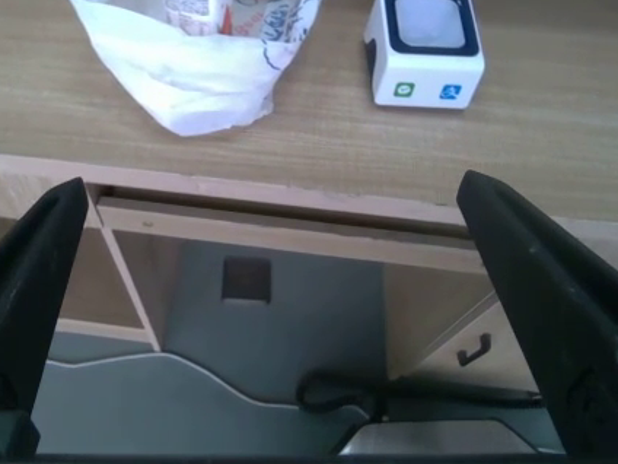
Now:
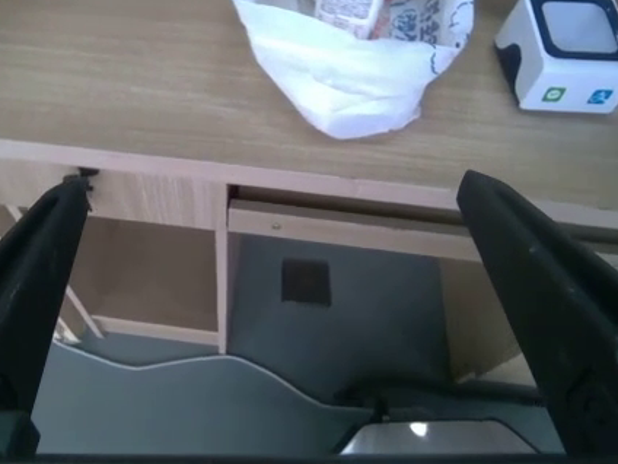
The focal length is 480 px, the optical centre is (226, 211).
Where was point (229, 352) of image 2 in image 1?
[165, 349]
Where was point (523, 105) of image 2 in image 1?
[378, 101]
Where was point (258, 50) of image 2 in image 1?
[98, 48]
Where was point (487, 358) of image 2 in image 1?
[412, 355]
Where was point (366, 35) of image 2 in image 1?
[212, 31]
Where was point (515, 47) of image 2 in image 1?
[373, 42]
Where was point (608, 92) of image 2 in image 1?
[457, 87]
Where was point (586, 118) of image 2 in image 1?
[441, 114]
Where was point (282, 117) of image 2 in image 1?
[133, 114]
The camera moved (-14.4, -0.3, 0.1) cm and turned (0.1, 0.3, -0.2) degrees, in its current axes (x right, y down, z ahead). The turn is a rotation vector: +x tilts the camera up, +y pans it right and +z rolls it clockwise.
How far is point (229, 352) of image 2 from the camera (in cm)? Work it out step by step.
In image 1: (165, 349)
Lens distortion: small
Corrected for the turn = (165, 349) rotated by (-0.1, -0.3, 0.2) degrees = (162, 350)
Disparity in x = 162 - 229 = -67 px
Pixels from centre = 162 - 226 = -64 px
Depth = (focal length * move right - pixels from centre * move ahead) / disparity = (480 * (-14.4) - (-64) * 0.1) / (-67) = (-6912 - (-6.4)) / (-67) = -6905.6 / (-67) = 103.1 cm
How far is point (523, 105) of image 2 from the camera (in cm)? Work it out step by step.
In image 1: (378, 101)
Lens distortion: small
Corrected for the turn = (378, 101) rotated by (-0.1, -0.3, 0.2) degrees = (376, 103)
Disparity in x = 376 - 523 = -147 px
Pixels from centre = 376 - 226 = 150 px
Depth = (focal length * move right - pixels from centre * move ahead) / disparity = (480 * (-14.4) - 150 * 0.1) / (-147) = (-6912 - 15) / (-147) = -6927 / (-147) = 47.1 cm
